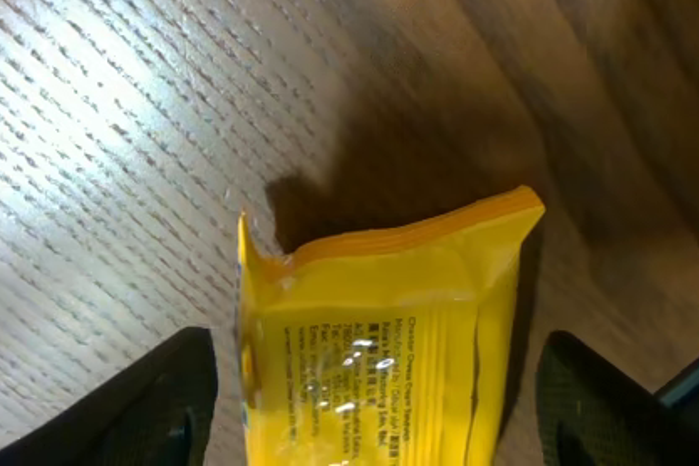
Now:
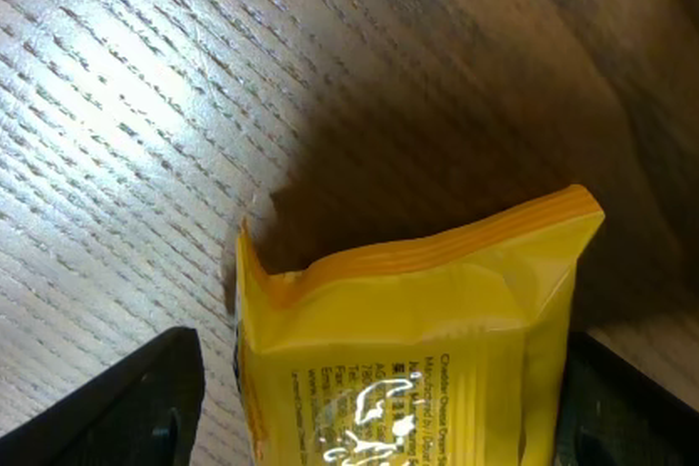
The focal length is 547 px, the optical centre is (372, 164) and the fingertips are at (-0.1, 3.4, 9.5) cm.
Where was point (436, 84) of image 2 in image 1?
[387, 102]
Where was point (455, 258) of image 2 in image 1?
[422, 243]
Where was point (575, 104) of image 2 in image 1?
[499, 122]
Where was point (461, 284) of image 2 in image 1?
[427, 263]
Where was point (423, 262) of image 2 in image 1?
[396, 246]
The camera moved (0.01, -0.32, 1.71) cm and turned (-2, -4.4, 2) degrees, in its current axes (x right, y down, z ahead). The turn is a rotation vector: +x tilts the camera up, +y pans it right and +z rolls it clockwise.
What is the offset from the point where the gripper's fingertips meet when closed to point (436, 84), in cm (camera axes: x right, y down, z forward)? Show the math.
Same point in image 1: (387, 102)
Lens distortion: small
Corrected for the turn = (387, 102) rotated by (2, 4.4, -2) degrees = (427, 81)
Shift in x = 427 - 436 = -9 px, too small to triangulate
Depth ~ 8.9 cm
Right of the camera = (x - centre x) * depth / focal length = (436 - 372) * 8.9 / 547 = 1.0 cm
Down from the camera = (y - centre y) * depth / focal length = (84 - 164) * 8.9 / 547 = -1.3 cm
From the fingertips = (right, down, depth) - fingertips = (1.0, -1.3, 8.9) - (-0.1, 3.4, 9.5) = (1.1, -4.7, -0.6) cm
Between the fingers? no
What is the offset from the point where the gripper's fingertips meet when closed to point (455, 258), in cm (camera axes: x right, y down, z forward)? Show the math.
Same point in image 1: (422, 243)
Lens distortion: small
Corrected for the turn = (422, 243) rotated by (2, 4.4, -2) degrees = (467, 222)
Shift in y = 222 - 258 = -36 px
Pixels from centre = 222 - 164 = 58 px
Depth = (focal length * move down - pixels from centre * move ahead) / shift = (547 * (-0.32) - 58 * 1.71) / (-36) = (-175.04 - 99.18) / (-36) = -274.22 / (-36) = 7.6 cm
Right of the camera = (x - centre x) * depth / focal length = (455 - 372) * 7.6 / 547 = 1.2 cm
Down from the camera = (y - centre y) * depth / focal length = (258 - 164) * 7.6 / 547 = 1.3 cm
From the fingertips = (right, down, depth) - fingertips = (1.2, 1.3, 7.6) - (-0.1, 3.4, 9.5) = (1.3, -2.1, -1.9) cm
Between the fingers? no
